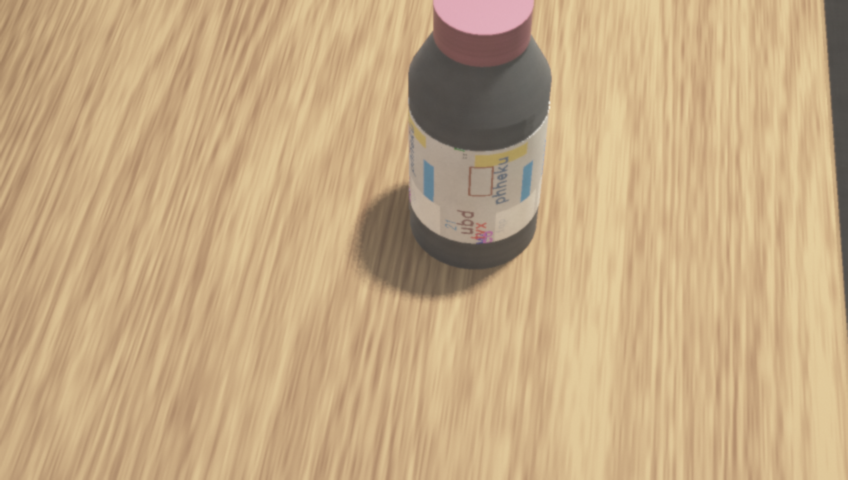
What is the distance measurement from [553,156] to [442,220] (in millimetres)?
69

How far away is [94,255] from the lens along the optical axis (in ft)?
1.533

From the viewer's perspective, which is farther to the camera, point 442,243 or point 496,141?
point 442,243

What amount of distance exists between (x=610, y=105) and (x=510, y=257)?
86mm

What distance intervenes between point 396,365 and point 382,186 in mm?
78

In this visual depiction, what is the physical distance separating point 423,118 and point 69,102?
0.169 metres

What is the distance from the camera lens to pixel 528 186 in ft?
1.441

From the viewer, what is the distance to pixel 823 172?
491 mm

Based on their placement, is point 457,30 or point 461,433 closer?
point 457,30

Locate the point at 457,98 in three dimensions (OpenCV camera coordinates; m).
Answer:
(0.010, -0.043, 0.404)

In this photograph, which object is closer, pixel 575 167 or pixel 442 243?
pixel 442 243

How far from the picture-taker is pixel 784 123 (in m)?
0.506

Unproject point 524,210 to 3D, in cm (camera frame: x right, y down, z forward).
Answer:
(3.4, -1.0, 44.8)

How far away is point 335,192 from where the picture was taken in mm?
485

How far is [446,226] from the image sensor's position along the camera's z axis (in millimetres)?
448

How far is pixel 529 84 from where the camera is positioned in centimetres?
40.7

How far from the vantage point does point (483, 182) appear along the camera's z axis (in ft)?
1.399
